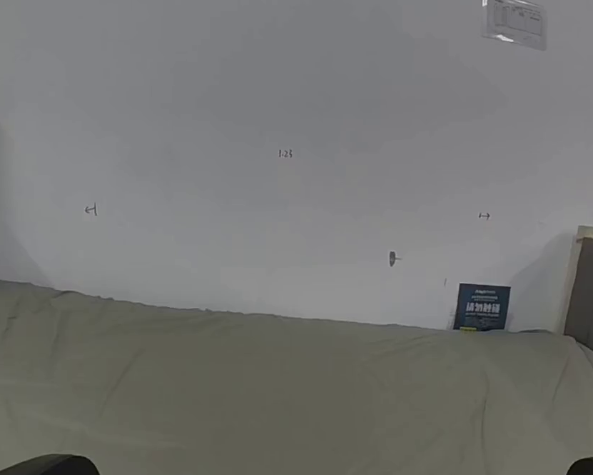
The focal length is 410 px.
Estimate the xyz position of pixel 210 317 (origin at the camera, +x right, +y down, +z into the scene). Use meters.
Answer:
(-0.242, 0.218, 1.095)

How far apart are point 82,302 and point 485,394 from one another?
110.5 centimetres

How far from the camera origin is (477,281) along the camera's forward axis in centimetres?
117.0

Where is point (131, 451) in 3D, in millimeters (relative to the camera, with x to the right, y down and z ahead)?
(-247, 303, 505)

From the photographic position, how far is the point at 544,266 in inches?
44.77

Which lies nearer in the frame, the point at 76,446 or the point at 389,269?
the point at 76,446

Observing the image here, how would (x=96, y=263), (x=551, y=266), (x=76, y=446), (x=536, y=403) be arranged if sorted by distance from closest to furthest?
(x=76, y=446) → (x=536, y=403) → (x=551, y=266) → (x=96, y=263)

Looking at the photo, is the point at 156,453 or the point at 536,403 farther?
the point at 536,403

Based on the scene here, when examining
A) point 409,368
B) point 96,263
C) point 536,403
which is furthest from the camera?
point 96,263

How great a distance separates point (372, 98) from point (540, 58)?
571mm

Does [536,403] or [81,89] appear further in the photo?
[81,89]

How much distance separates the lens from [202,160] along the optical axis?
1.200m

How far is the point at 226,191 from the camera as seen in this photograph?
120.6cm

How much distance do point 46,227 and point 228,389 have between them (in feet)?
3.296

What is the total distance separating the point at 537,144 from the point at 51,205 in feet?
5.331

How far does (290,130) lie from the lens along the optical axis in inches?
45.87

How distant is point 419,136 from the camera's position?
1.133 m

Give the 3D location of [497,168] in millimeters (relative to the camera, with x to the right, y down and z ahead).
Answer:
(603, -217, 1120)

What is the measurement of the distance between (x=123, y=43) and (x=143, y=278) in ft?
2.545

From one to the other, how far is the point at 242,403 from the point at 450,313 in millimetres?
780

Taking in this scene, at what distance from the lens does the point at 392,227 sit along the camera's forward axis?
1175 mm

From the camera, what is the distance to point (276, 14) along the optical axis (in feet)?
3.682

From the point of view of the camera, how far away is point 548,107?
1.071 meters
